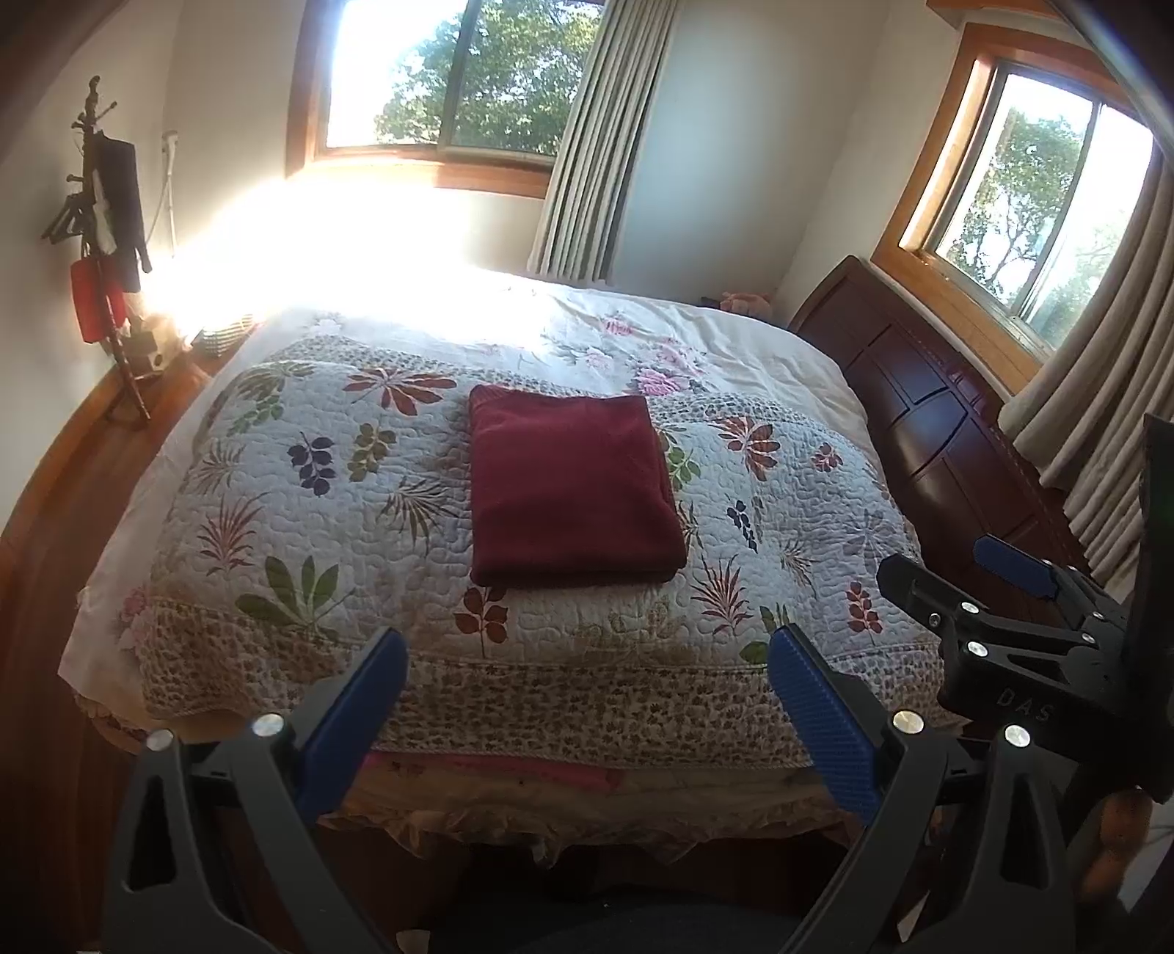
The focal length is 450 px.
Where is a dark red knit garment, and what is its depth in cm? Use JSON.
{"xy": [572, 492], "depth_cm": 50.4}
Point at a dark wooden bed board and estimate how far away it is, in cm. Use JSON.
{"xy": [955, 475], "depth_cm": 95.4}
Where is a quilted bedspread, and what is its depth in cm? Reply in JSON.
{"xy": [320, 525], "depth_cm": 46.3}
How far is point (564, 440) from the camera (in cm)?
55.2
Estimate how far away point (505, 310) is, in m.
1.32
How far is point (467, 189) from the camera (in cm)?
170.6
